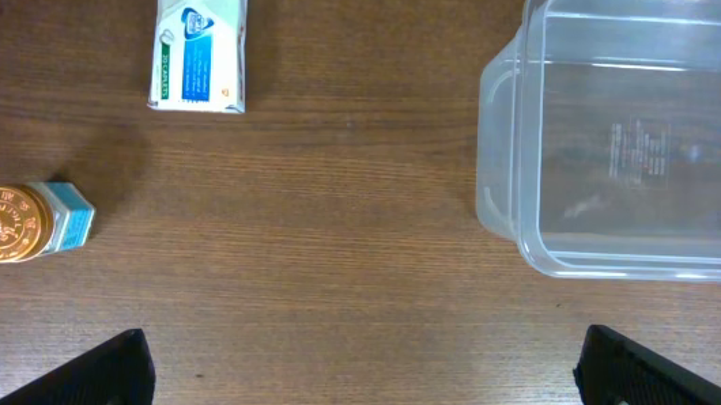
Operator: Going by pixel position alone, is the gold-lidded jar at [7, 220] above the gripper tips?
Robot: yes
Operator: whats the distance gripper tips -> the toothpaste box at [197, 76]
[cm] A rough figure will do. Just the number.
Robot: 20
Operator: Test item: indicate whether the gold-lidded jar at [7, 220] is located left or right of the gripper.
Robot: left
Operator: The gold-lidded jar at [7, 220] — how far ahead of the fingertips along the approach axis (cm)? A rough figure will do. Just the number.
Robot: 12
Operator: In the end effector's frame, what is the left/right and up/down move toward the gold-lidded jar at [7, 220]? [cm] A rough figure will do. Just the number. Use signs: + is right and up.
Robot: [-18, -3]
